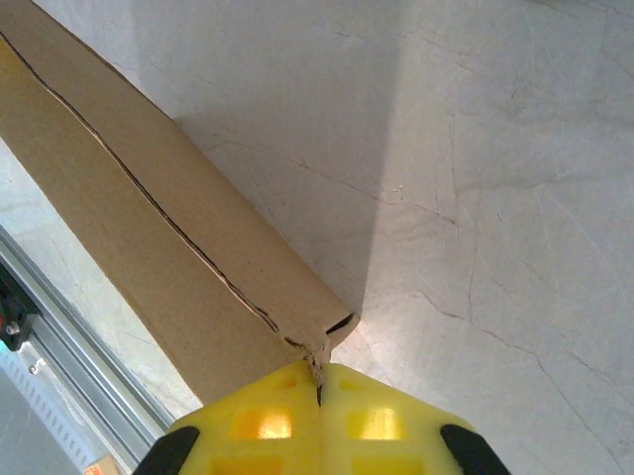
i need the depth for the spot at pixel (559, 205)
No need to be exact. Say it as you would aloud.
Nineteen centimetres

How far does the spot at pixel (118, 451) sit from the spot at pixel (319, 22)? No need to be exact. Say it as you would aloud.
Forty-two centimetres

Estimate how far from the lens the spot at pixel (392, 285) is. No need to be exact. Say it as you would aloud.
Twenty-four centimetres

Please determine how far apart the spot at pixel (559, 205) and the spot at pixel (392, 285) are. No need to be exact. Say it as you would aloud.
Ten centimetres

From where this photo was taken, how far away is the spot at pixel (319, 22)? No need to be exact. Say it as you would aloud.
Twenty-three centimetres

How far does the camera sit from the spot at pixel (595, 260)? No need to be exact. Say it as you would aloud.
Nineteen centimetres

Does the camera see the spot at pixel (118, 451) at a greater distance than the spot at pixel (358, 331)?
Yes

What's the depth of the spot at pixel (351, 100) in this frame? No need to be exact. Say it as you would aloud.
Twenty-three centimetres

